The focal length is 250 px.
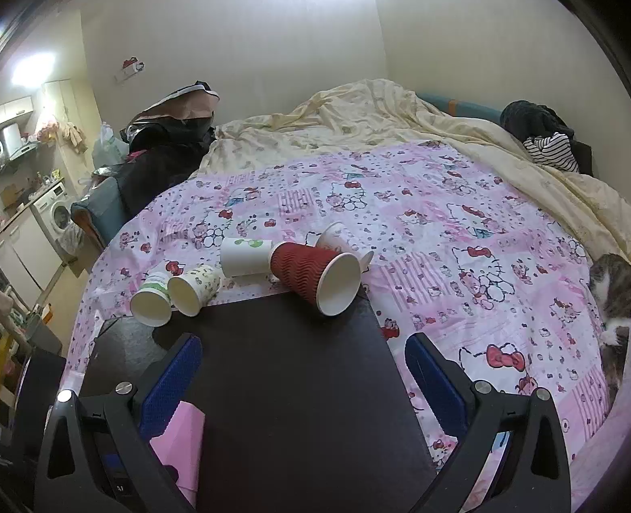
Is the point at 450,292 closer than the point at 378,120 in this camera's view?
Yes

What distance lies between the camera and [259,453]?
0.19m

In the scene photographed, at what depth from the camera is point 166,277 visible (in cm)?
38.3

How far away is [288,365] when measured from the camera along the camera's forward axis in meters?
0.28

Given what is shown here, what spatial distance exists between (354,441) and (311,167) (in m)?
0.74

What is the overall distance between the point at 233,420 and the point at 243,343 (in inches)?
4.32

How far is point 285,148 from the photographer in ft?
3.33

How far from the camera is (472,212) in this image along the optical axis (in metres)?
0.47

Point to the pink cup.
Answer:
[182,444]

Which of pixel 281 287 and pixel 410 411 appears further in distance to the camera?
pixel 281 287

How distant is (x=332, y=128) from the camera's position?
1174mm

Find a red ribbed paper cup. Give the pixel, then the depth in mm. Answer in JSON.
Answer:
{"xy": [313, 277], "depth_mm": 301}

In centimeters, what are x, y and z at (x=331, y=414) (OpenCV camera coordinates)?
(1.9, 16.8, 22.5)

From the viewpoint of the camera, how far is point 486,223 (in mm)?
428

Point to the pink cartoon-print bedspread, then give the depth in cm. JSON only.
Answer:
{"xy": [454, 238], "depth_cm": 40.4}

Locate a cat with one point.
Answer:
(613, 295)

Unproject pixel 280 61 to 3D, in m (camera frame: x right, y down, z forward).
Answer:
(-0.200, -1.245, 1.206)

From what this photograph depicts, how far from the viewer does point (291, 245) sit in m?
0.37

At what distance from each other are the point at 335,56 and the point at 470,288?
1649mm

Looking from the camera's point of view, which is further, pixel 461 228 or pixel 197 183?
pixel 197 183

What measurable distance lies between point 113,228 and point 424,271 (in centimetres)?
74.3
